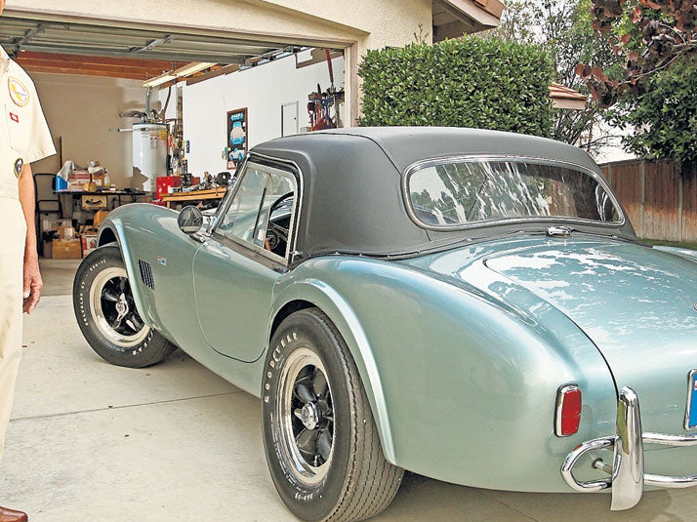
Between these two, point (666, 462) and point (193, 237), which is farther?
point (193, 237)

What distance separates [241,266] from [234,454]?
2.76 feet

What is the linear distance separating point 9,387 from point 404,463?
143 cm

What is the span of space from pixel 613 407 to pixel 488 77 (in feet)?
22.1

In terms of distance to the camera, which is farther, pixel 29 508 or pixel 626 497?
pixel 29 508

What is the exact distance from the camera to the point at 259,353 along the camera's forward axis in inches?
146

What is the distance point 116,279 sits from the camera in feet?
18.0

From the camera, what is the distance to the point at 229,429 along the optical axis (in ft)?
14.0

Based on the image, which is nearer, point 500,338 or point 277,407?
point 500,338

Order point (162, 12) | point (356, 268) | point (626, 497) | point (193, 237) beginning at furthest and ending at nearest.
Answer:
point (162, 12) > point (193, 237) > point (356, 268) > point (626, 497)

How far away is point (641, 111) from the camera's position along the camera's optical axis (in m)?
16.0

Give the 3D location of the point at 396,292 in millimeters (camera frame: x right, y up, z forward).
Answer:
(158, -102, 2846)

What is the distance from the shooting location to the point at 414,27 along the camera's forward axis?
9.85m

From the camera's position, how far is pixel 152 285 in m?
4.86

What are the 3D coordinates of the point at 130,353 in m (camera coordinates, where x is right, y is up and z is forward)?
(-1.35, -0.57, 5.39)

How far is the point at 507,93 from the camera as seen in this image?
8.94 metres

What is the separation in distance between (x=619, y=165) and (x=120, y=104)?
10264mm

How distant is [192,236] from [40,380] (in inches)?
58.7

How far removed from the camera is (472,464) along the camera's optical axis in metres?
2.58

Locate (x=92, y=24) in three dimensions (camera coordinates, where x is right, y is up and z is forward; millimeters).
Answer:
(-2576, 2376, 8771)

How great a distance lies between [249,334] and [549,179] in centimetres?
148

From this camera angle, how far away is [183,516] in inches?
127

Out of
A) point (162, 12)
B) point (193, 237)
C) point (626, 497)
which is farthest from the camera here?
point (162, 12)
